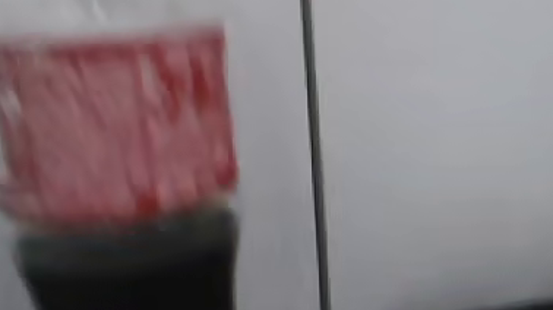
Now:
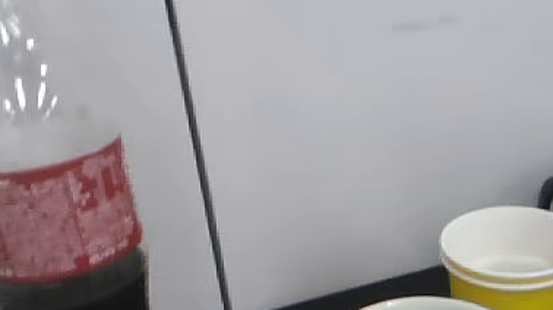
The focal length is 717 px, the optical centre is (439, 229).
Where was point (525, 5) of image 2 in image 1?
out of view
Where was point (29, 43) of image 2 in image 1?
out of view
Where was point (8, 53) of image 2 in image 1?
out of view
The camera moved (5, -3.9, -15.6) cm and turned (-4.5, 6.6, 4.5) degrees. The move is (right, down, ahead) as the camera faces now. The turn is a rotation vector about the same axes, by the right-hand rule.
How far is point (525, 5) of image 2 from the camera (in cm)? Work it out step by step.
In image 1: out of view, so can't triangulate
Depth ~ 49.0 cm
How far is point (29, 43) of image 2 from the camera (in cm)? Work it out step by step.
In image 1: out of view, so can't triangulate
Depth ~ 29.8 cm
